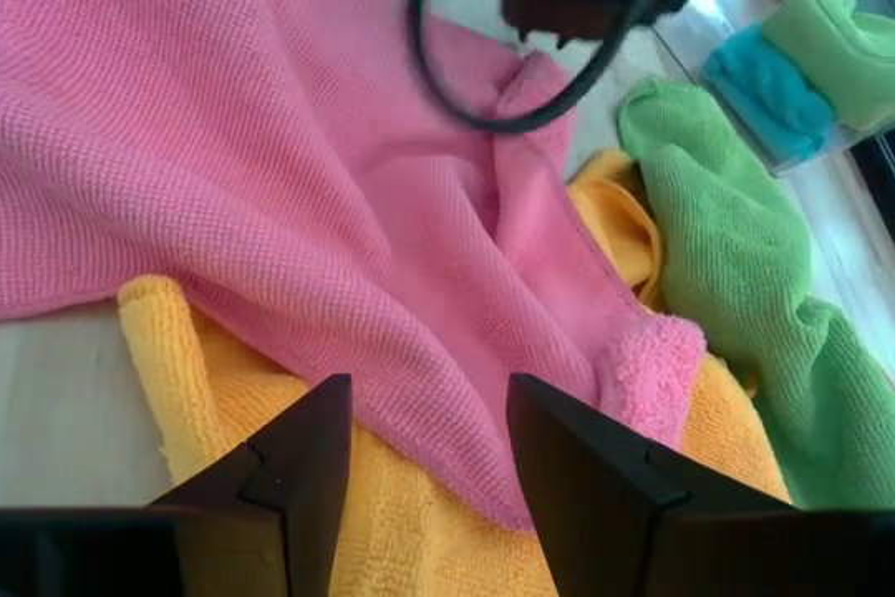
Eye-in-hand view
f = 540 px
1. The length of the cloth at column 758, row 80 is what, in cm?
10.5 cm
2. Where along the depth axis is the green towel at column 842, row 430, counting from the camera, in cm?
21.5 cm
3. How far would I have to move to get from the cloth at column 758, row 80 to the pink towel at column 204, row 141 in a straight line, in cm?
39.5 cm
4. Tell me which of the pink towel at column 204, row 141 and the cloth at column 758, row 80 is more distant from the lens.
the cloth
